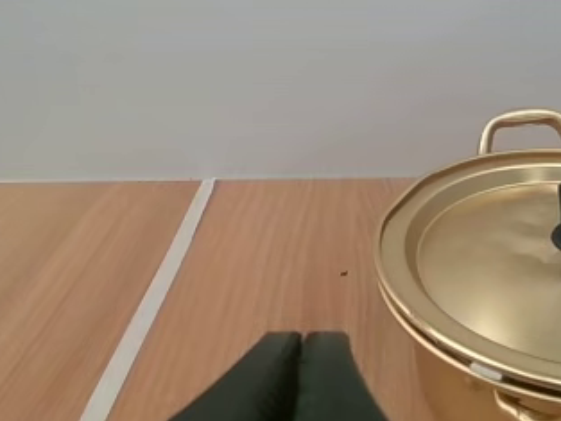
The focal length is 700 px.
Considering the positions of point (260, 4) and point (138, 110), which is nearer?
point (260, 4)

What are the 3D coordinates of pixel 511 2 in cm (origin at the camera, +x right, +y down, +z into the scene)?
(14.2, -12.9, 41.2)

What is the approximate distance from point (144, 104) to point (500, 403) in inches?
13.43

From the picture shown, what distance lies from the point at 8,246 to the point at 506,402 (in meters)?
0.343

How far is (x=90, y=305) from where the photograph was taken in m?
0.398

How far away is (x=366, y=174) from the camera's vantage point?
1.609 ft

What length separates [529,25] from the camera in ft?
1.370

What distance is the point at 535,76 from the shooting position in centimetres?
43.4

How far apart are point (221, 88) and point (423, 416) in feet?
0.874

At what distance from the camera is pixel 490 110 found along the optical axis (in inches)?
17.75

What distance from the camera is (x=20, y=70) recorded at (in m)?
0.493

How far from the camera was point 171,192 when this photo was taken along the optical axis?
1.645ft

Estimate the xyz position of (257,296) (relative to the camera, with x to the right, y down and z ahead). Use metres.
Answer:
(-0.011, 0.047, 0.386)

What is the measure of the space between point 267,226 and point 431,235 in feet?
0.561

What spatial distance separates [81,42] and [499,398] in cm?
36.4

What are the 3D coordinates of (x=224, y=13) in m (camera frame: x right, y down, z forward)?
(-0.034, -0.125, 0.447)

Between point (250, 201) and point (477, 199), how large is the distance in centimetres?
19.7

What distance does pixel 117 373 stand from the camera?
34.6cm

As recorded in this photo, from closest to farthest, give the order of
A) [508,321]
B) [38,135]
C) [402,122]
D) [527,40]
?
[508,321]
[527,40]
[402,122]
[38,135]

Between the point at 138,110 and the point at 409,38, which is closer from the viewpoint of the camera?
the point at 409,38

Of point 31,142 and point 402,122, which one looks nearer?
point 402,122

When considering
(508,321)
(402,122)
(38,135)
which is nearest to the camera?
(508,321)

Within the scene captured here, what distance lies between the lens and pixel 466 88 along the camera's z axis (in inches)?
17.56
